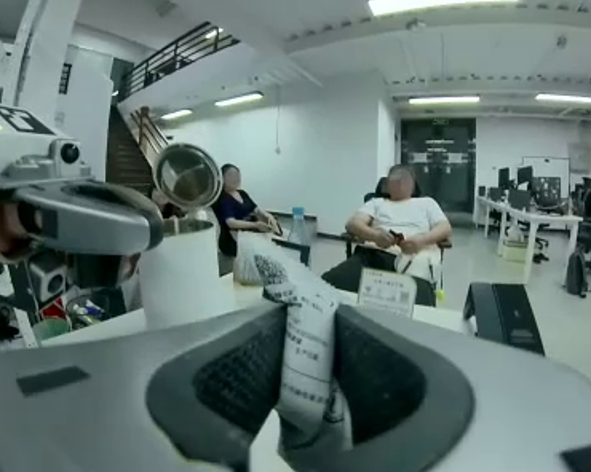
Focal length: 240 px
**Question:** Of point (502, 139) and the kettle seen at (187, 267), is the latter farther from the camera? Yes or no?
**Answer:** no

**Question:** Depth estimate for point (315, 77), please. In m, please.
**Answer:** 3.46 m

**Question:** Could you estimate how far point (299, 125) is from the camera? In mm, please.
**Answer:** 4071 mm

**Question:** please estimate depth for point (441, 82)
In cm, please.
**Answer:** 322 cm

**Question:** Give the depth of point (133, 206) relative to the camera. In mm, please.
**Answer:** 149 mm

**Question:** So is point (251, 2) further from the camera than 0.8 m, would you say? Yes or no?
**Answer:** yes

